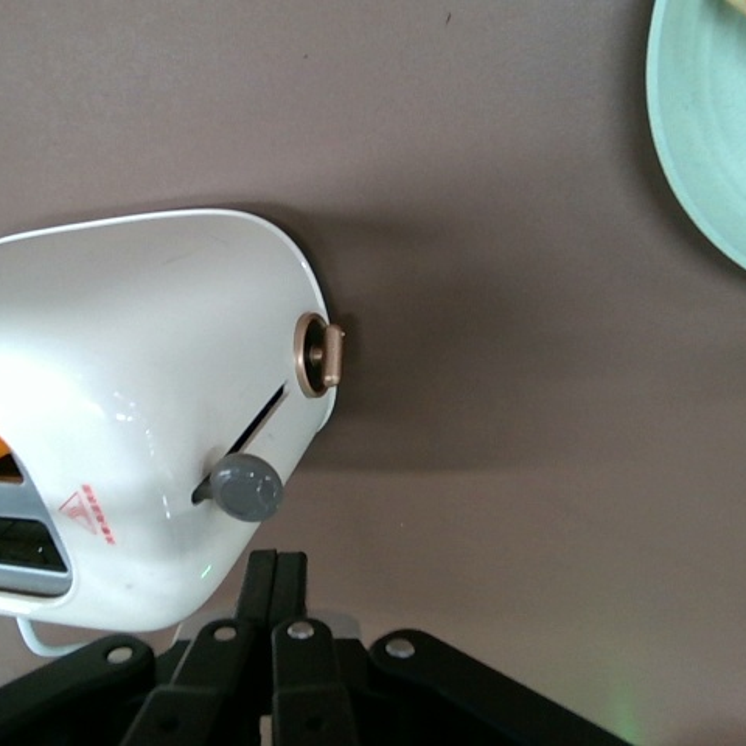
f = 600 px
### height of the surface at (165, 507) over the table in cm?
~15.7 cm.

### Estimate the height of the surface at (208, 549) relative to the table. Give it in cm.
~14.9 cm.

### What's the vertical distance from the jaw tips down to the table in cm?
~17.5 cm.

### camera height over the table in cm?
~27.6 cm.

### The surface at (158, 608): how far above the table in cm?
~16.0 cm.

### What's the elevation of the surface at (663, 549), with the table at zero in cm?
~0.0 cm.

